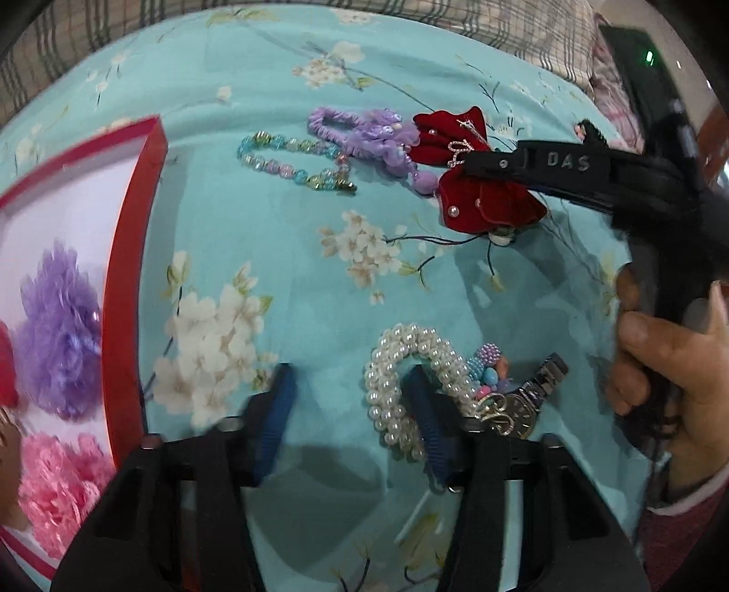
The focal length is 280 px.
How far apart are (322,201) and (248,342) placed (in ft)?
0.283

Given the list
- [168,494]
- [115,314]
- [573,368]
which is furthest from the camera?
[573,368]

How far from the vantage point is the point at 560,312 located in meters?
0.145

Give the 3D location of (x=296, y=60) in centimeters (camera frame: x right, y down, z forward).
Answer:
(-4.8, -20.9, 17.8)

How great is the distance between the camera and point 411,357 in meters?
0.128

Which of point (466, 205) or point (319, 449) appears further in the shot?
point (466, 205)

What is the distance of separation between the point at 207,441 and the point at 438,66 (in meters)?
0.336

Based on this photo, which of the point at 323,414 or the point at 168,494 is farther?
the point at 323,414

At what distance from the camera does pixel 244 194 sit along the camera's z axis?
141 mm

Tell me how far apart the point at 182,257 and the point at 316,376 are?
0.086 metres

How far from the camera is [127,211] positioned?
9.6cm

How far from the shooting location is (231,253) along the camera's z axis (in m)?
0.126

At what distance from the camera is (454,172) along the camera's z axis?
0.169 metres

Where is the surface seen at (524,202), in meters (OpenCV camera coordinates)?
(0.110, -0.061, 0.147)

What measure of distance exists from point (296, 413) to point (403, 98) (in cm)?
24.8

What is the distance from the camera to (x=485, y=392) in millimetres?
128

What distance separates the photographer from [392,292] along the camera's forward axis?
140 millimetres

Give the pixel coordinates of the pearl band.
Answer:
[401, 378]

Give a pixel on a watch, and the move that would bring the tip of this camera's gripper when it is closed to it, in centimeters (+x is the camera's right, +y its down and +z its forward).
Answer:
(529, 401), offset (9.8, 2.1, -0.6)
